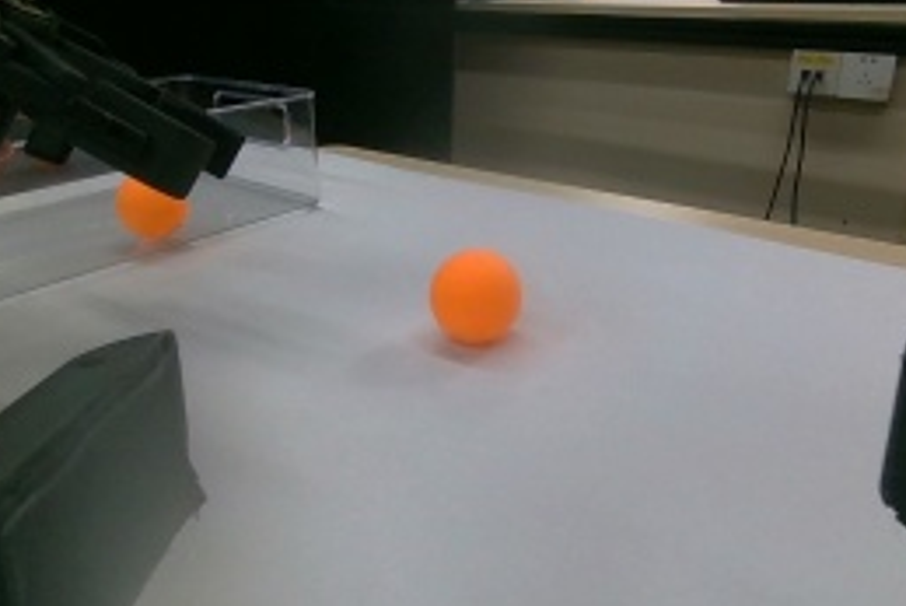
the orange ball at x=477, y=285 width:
3.6 cm.
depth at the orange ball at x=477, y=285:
31.3 cm.
